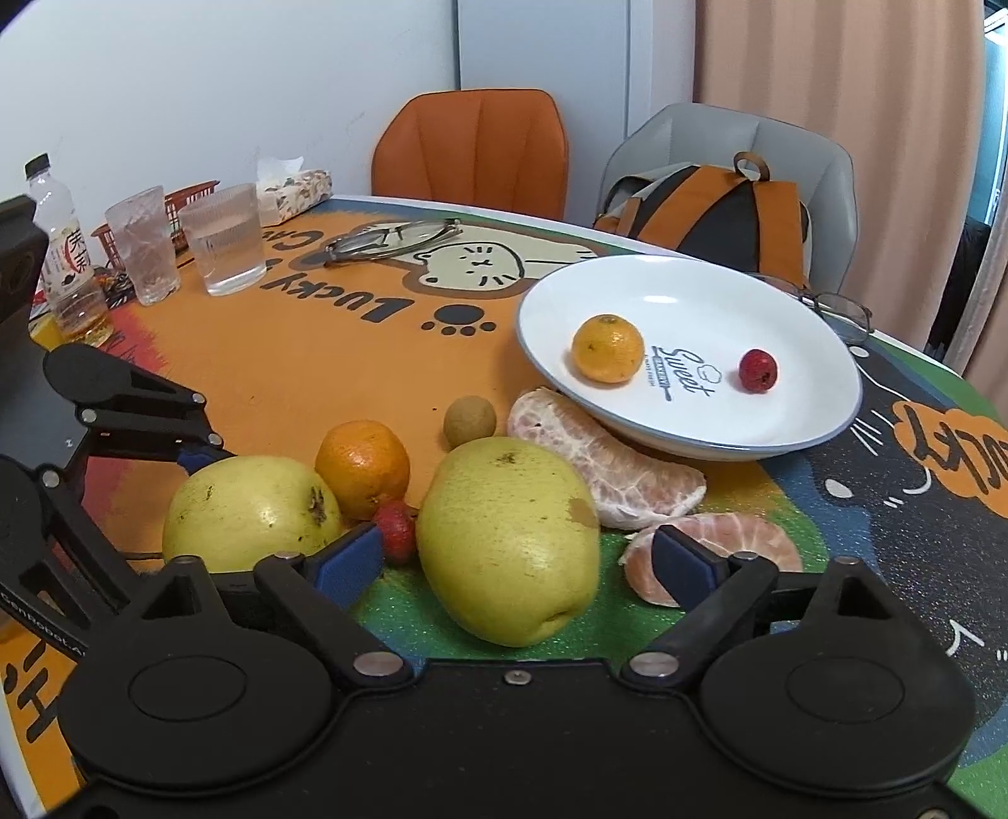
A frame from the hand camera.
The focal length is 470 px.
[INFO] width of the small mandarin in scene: 4.0 cm
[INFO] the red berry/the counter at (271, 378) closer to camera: The red berry
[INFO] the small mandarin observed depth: 24.4 cm
